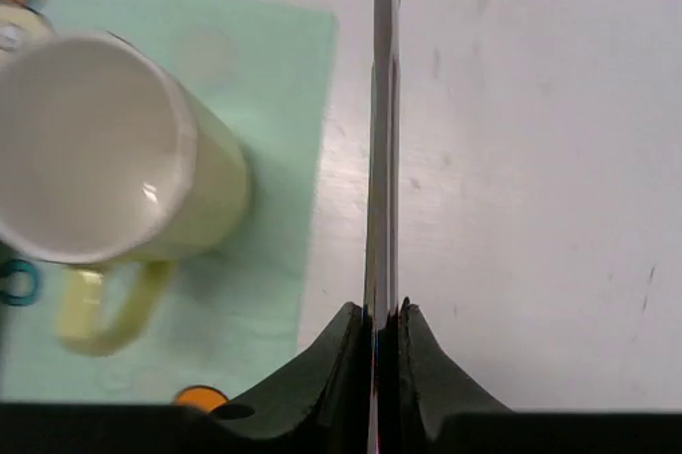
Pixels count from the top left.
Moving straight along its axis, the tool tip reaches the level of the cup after 0.083 metres.
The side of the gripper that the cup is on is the left.
